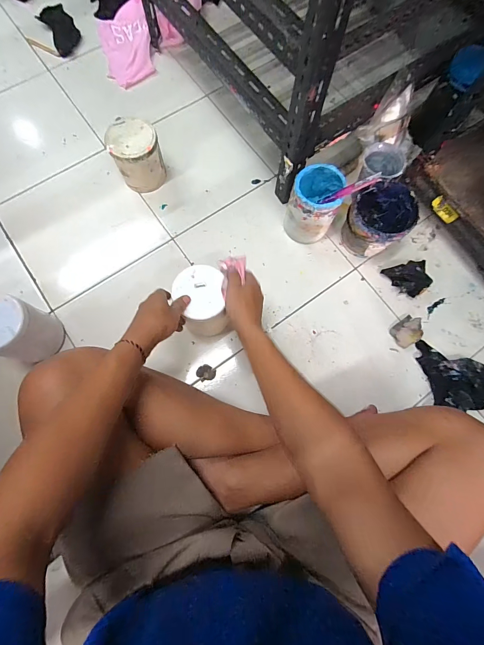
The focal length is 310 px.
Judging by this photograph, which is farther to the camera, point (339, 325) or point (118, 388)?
point (339, 325)

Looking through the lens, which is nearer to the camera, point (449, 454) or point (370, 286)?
point (449, 454)

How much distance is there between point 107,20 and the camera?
2.890 feet

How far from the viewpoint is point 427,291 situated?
2.292 feet

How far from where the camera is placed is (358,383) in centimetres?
64.5

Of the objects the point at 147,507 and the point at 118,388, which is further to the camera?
the point at 147,507

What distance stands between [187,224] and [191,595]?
0.662 meters

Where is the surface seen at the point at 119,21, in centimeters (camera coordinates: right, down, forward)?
(-34.7, -85.6, 87.4)

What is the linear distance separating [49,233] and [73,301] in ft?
0.606

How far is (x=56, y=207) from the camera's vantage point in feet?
2.396

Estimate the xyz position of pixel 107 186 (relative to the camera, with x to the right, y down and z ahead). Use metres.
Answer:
(-0.328, -0.332, 0.748)

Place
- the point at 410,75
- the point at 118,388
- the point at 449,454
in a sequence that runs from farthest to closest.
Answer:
the point at 410,75, the point at 449,454, the point at 118,388

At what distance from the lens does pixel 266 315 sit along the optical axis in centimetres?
66.9

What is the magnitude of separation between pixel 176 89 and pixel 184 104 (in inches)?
2.31

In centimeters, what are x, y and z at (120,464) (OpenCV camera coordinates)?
(-16.4, 19.1, 41.5)

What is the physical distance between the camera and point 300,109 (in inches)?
19.80

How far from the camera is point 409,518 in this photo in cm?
29.5

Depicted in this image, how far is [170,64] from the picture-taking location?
0.849 metres

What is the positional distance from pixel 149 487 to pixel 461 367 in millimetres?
635

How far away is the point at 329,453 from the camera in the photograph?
1.087 feet

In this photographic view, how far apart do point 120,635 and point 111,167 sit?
0.854m

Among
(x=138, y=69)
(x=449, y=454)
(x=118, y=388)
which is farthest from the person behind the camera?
(x=138, y=69)

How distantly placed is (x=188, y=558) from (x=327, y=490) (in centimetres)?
21.1
